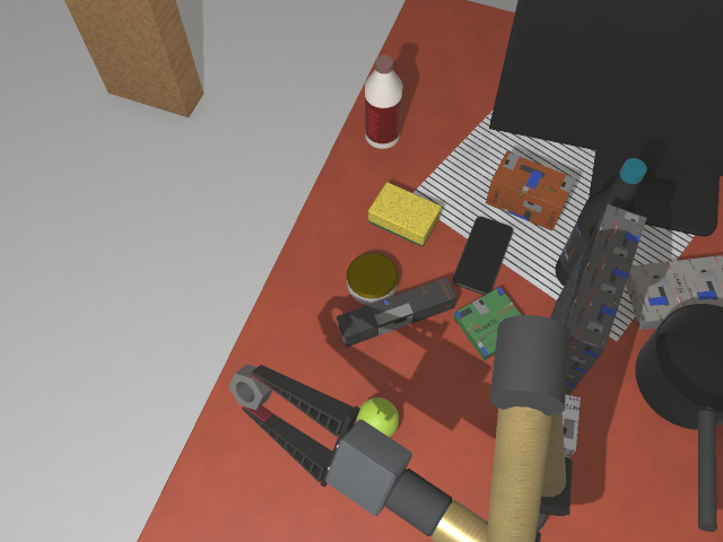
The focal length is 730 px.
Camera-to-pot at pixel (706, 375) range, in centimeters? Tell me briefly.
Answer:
I'd say 113.8 cm.
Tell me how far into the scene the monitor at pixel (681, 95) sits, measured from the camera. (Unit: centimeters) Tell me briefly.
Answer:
Estimated at 109.8 cm.
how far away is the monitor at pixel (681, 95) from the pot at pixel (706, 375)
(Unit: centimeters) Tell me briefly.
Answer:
My estimate is 43.5 cm.
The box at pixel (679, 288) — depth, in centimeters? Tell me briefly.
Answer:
Estimated at 117.2 cm.
